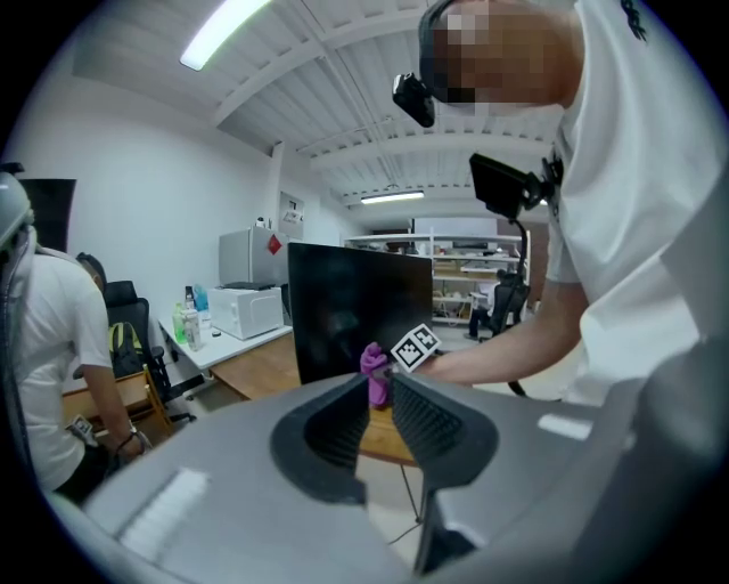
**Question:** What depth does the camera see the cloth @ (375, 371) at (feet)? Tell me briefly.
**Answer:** 1.4 feet, roughly.

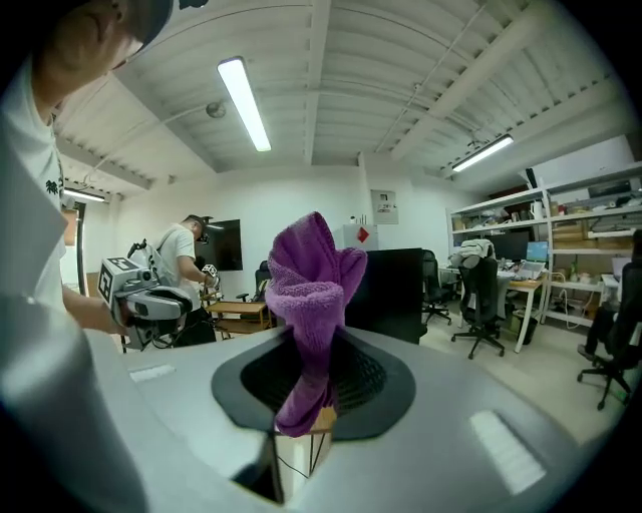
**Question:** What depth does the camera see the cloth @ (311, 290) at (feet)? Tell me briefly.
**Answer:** 0.3 feet, roughly.

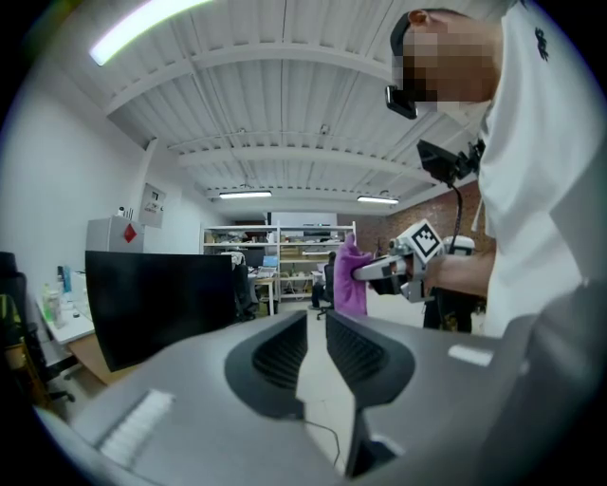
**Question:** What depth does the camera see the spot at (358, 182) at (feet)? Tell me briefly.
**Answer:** 10.1 feet, roughly.

